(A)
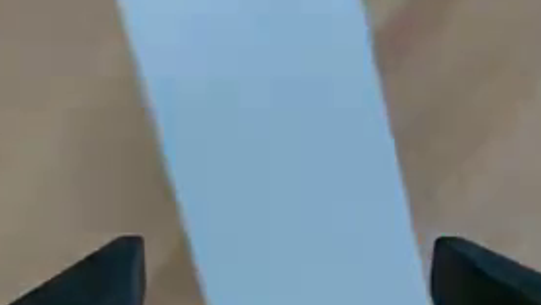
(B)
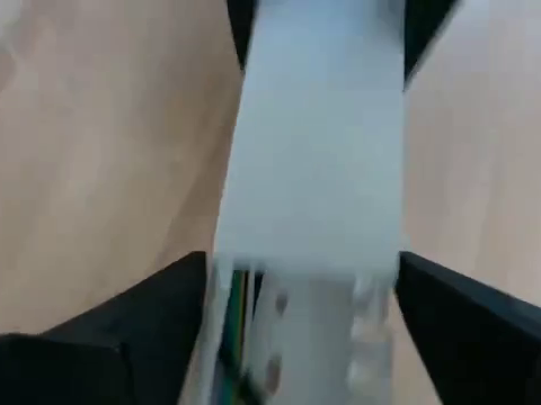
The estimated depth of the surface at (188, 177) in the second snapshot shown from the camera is 6.0 inches.
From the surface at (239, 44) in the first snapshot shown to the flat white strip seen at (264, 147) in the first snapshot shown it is 0.9 inches.
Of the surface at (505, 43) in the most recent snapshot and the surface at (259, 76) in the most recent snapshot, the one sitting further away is the surface at (505, 43) in the most recent snapshot.
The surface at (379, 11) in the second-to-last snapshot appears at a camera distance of 5.7 inches.
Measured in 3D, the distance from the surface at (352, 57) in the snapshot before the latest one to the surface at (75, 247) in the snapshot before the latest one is 3.1 inches.
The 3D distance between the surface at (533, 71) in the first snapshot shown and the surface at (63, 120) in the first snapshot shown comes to 4.3 inches.
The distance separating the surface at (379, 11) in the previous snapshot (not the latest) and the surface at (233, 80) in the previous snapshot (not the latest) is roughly 1.4 inches.
